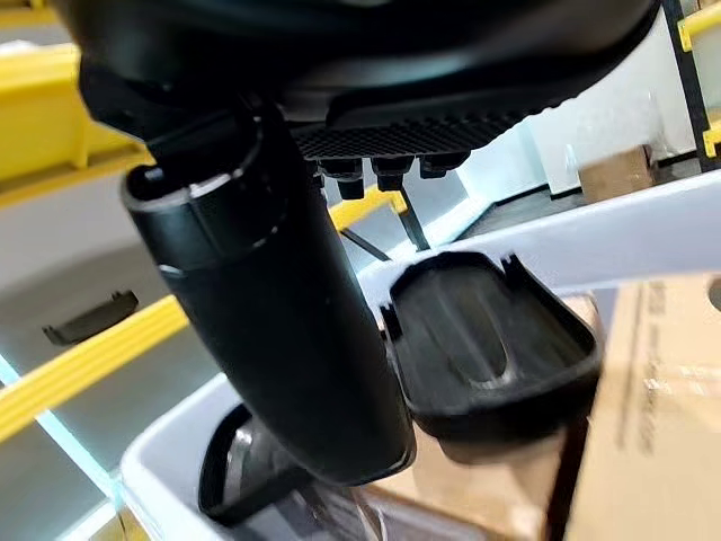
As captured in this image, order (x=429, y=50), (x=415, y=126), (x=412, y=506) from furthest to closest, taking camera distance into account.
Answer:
(x=412, y=506) > (x=415, y=126) > (x=429, y=50)

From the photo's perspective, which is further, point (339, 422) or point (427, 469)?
point (427, 469)

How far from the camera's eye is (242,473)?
1.192ft

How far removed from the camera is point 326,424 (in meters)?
0.07

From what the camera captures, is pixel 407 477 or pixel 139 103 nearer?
pixel 139 103

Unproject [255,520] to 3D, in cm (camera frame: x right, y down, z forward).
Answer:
(-9.7, 22.2, 31.6)

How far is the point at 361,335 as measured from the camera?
0.07 meters

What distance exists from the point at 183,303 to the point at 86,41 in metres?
0.04

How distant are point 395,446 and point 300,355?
0.04 metres

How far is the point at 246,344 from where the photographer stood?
61 mm

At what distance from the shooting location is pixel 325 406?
71 millimetres

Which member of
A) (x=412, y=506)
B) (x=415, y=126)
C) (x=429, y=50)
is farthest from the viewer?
(x=412, y=506)

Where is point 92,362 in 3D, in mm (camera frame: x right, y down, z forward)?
(-372, 114, 476)

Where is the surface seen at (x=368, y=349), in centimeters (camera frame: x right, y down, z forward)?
(0.2, 1.5, 7.3)

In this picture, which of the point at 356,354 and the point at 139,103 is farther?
the point at 356,354

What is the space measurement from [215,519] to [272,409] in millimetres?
319

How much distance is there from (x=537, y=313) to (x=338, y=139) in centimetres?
28.9

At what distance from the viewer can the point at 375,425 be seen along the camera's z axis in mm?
79

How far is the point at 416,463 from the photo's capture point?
286 millimetres

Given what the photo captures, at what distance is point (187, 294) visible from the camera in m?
0.06

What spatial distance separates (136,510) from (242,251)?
0.36 metres

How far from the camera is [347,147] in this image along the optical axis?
76mm
